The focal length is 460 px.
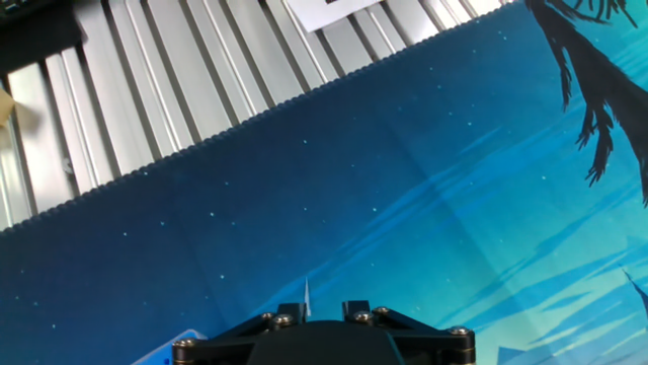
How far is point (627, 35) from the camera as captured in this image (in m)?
0.490

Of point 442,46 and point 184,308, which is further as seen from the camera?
point 442,46

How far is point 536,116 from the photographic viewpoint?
1.492 ft

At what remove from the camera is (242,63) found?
486 millimetres

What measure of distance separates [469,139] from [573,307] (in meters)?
0.174

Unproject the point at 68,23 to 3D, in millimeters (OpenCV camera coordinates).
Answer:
(-286, -182, 505)

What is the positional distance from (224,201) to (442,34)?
0.291 meters

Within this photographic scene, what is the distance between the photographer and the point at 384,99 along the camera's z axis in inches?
18.28

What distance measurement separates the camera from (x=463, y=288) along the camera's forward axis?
0.391 m

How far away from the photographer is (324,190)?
428mm

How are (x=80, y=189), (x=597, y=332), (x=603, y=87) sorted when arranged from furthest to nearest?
(x=603, y=87), (x=80, y=189), (x=597, y=332)

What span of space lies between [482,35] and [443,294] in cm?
28.1

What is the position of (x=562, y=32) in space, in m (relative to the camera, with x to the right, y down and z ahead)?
(0.251, -0.167, 0.492)

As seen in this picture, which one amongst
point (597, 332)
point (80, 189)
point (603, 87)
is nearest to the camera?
point (597, 332)

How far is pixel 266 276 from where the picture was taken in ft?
1.306

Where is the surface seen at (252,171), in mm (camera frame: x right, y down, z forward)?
(-72, -16, 436)

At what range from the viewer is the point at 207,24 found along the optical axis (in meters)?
0.506

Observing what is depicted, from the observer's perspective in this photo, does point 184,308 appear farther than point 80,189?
No

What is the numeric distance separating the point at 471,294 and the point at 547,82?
0.236m

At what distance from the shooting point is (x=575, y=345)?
0.373m

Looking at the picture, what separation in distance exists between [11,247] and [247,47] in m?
0.297

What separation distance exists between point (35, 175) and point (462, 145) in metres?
0.411

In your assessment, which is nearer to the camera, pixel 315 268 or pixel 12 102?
pixel 315 268
